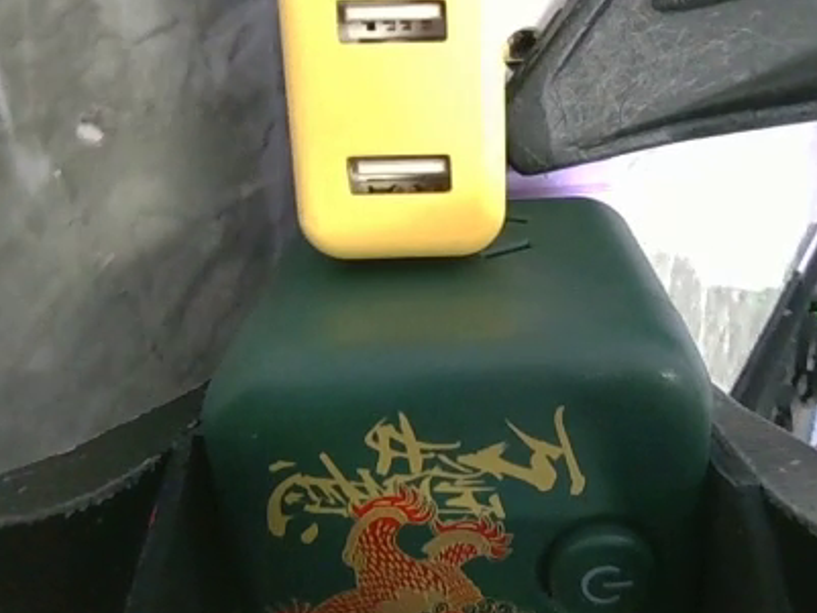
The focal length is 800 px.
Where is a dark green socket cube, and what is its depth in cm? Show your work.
Position in the image: (457, 444)
Opposite edges: (219, 487), (708, 448)
Size in pixels = sqrt((708 - 219)^2 + (487 - 448)^2) = 491 px
Physical size: about 5.3 cm
Depth = focal length * physical size / size in pixels = 800 * 5.3 / 491 = 8.6 cm
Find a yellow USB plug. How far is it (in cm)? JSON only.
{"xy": [394, 3], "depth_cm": 9.2}
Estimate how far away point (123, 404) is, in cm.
13.3
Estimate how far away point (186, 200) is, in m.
0.138
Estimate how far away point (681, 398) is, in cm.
8.5
